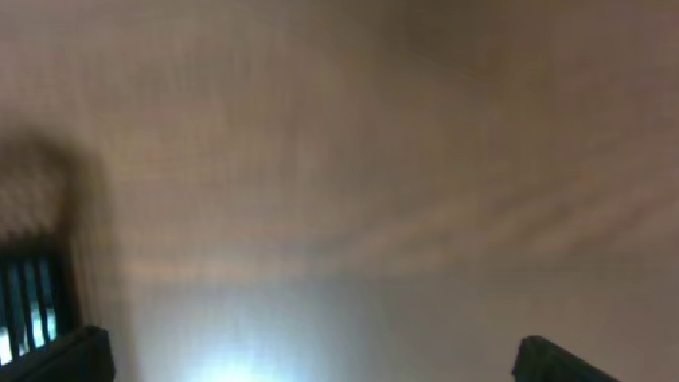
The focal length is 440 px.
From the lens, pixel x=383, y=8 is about 30.0 centimetres away.
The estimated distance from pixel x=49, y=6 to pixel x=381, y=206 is 28.1 centimetres.
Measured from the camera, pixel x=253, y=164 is 29.8 centimetres away.
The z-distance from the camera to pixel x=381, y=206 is 29.5 centimetres.
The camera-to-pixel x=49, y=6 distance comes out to 30.6 centimetres.
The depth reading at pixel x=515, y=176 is 29.4 centimetres.
